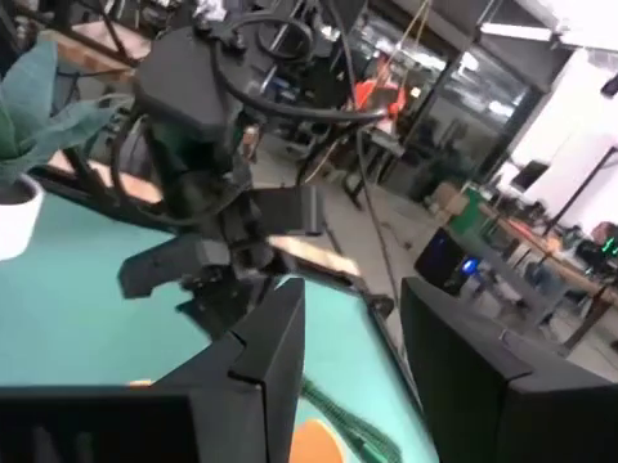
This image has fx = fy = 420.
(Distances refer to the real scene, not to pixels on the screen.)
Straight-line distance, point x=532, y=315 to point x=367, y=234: 4.9 ft.
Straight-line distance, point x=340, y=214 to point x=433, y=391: 12.6 ft.
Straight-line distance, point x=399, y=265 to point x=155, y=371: 10.7 ft.
